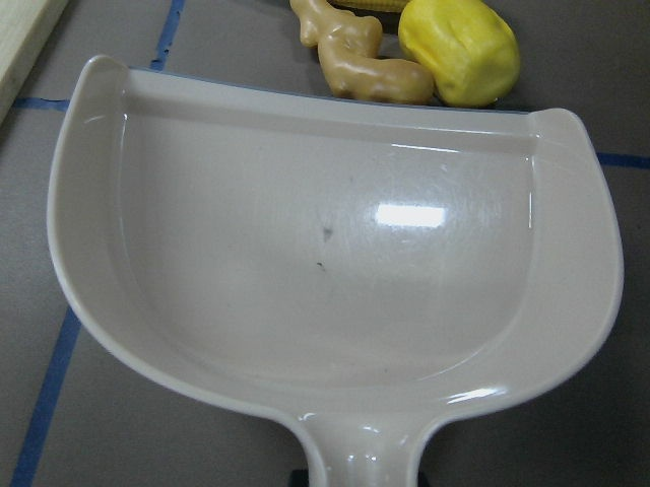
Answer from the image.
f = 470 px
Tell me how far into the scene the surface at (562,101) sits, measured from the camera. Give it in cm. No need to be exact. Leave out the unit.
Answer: 33
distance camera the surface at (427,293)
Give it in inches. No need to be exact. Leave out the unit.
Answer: 9
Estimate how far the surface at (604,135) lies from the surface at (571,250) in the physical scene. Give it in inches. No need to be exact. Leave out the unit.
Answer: 6
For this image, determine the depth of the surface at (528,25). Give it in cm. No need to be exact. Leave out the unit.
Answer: 37
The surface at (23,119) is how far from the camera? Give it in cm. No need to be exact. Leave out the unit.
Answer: 31
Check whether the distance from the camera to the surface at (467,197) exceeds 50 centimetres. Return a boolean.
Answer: False
